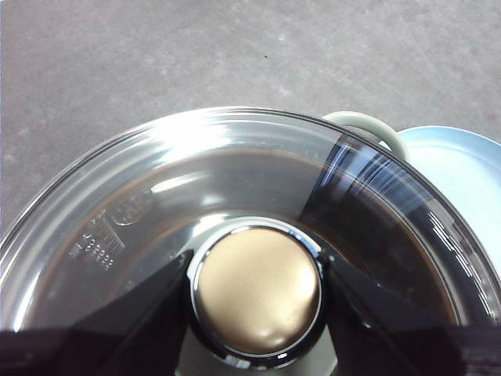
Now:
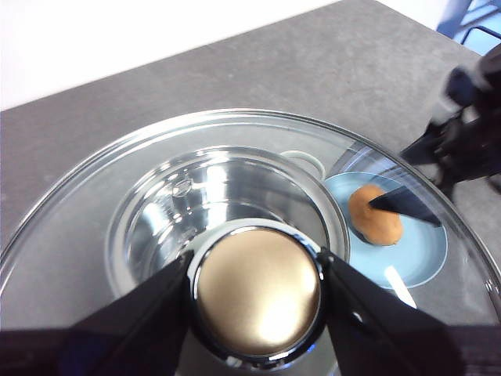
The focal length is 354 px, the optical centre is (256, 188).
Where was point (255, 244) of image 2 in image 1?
moved
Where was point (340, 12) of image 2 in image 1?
out of view
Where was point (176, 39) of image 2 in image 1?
out of view
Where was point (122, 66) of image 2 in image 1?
out of view
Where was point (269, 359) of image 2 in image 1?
moved
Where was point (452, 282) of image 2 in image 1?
out of view
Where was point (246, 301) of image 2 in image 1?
moved
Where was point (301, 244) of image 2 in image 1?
moved
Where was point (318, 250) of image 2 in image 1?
on the gripper
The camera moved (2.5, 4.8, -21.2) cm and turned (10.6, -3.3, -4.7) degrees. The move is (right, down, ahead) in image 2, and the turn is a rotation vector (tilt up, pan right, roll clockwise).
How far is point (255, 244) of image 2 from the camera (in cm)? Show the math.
Same point in image 1: it moved, so can't triangulate
Depth by eye: about 11.0 cm
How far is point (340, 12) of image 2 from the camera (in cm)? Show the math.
Same point in image 1: out of view, so can't triangulate
Depth by eye: about 98.0 cm
